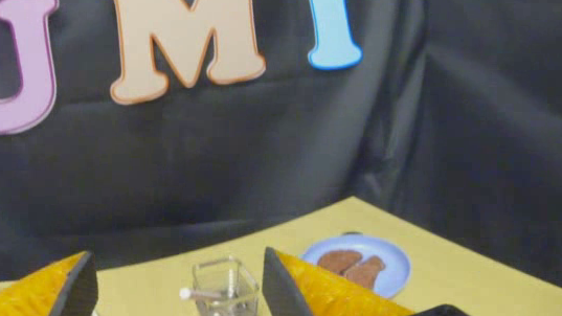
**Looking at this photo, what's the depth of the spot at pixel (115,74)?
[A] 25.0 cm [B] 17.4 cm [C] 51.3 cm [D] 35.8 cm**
C

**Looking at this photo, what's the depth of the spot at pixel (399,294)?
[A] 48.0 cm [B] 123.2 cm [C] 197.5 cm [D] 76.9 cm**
A

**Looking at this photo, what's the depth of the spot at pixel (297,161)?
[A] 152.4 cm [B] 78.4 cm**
B

